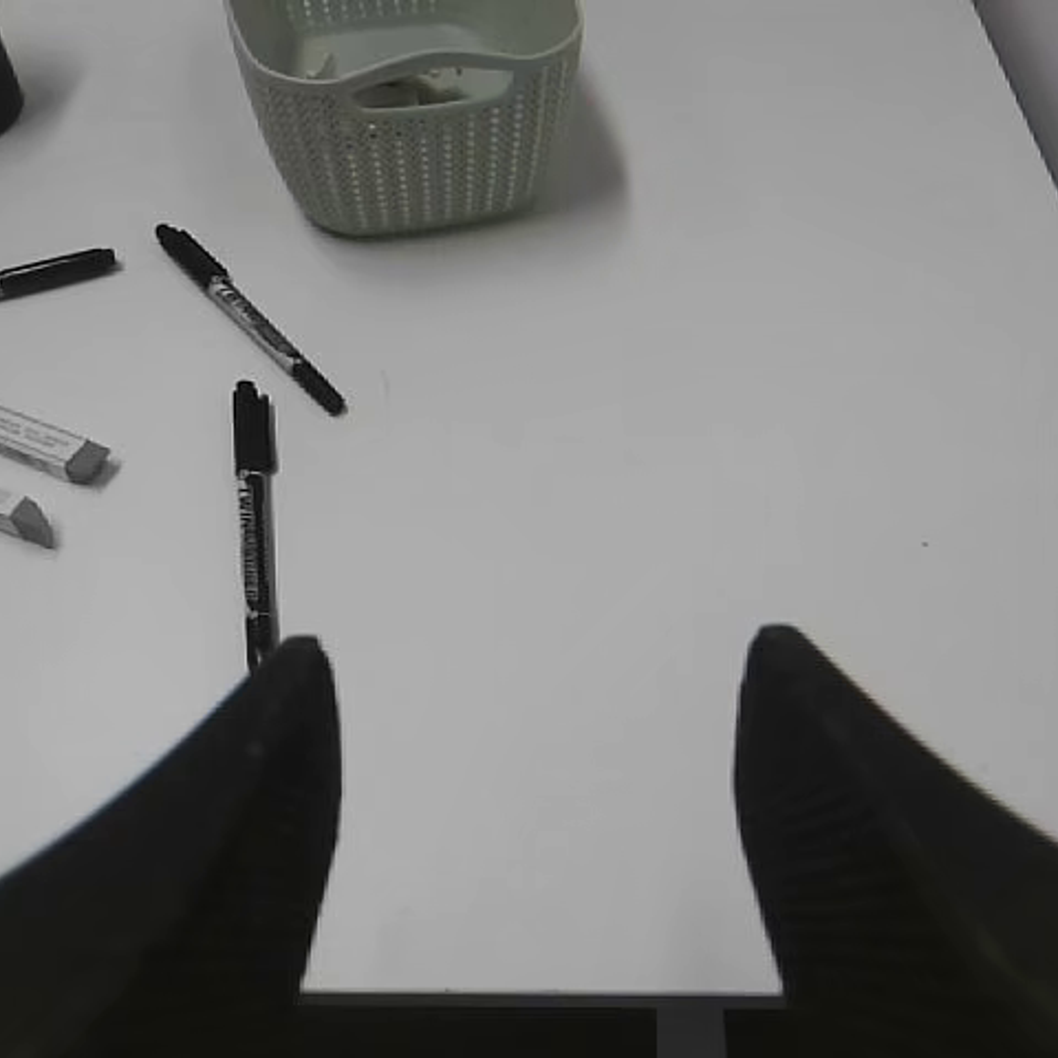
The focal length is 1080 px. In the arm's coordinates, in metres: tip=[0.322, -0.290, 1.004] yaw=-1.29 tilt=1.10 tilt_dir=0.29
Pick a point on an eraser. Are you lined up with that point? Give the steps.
Eraser: pixel (1, 508)
Spot straight below the gripper: below the image
Gap right in the image: about -0.193 m
Gap up in the image: about 0.188 m
Image right, in the arm's axes = (cos(yaw), sin(yaw)) = (cos(-1.29), sin(-1.29)) = (0.277, -0.961)
Image up, in the arm's axes = (-sin(yaw), cos(yaw)) = (0.961, 0.277)
Move = gap right * image right + gap up * image up = -0.193 * (0.277, -0.961) + 0.188 * (0.961, 0.277) = (0.127, 0.238) m
New position = tip + move = (0.322, -0.290) + (0.127, 0.238) = (0.449, -0.052) m
Distance to move = sqrt(0.127^2 + 0.238^2) = 0.270 m
Lined up (within 0.02 m)? 0.270 >= 0.02, so no
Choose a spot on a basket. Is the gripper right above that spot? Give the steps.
Basket: pixel (411, 115)
Spot straight below the gripper: below the image
Gap right in the image: about -0.050 m
Gap up in the image: about 0.346 m
Image right, in the arm's axes = (cos(yaw), sin(yaw)) = (cos(-1.29), sin(-1.29)) = (0.277, -0.961)
Image up, in the arm's axes = (-sin(yaw), cos(yaw)) = (0.961, 0.277)
Move = gap right * image right + gap up * image up = -0.050 * (0.277, -0.961) + 0.346 * (0.961, 0.277) = (0.319, 0.144) m
New position = tip + move = (0.322, -0.290) + (0.319, 0.144) = (0.641, -0.146) m
Distance to move = sqrt(0.319^2 + 0.144^2) = 0.350 m
Lined up (within 0.02 m)? 0.350 >= 0.02, so no
